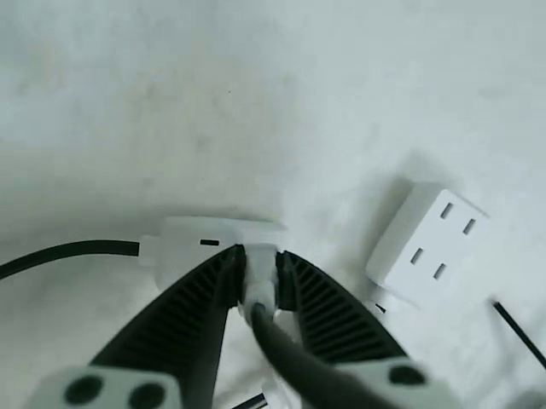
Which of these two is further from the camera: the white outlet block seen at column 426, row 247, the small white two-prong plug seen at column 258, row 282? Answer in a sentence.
Seen from the camera, of the white outlet block seen at column 426, row 247 and the small white two-prong plug seen at column 258, row 282 the further one is the white outlet block.
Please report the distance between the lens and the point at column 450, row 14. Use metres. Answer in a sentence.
The range from the camera to the point at column 450, row 14 is 0.175 metres.
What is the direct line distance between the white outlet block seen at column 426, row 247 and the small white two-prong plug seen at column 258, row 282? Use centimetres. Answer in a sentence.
The small white two-prong plug seen at column 258, row 282 lies at a distance from the white outlet block seen at column 426, row 247 of about 7.7 centimetres.
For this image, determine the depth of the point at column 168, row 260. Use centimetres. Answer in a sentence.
In camera coordinates, the point at column 168, row 260 has a depth of 15.2 centimetres.
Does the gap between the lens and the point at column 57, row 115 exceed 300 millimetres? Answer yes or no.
no
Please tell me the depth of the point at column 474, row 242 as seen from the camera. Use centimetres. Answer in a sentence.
Along the camera's viewing axis, the point at column 474, row 242 is 15.7 centimetres out.
